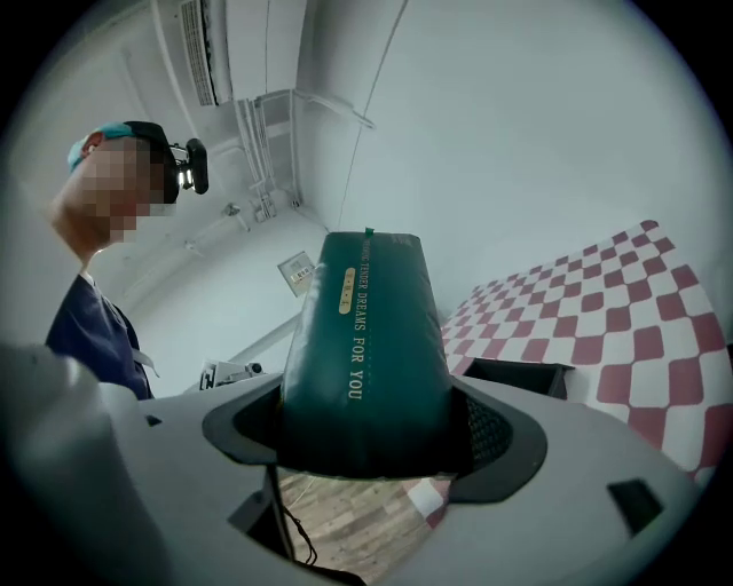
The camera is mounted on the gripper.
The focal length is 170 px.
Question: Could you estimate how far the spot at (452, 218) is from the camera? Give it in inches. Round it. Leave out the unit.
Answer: 36

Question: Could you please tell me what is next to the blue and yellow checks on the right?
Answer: Actually, the checks on the right are dark red and white, and a black open container is next to them.

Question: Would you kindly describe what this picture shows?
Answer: A fisheye view shows a gripper with a green package with printed lettering between its jaws, a checked surface to the right, and a person wearing a head-mounted device to the left in a pale room.

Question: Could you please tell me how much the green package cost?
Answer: Sorry, I can't tell its price.

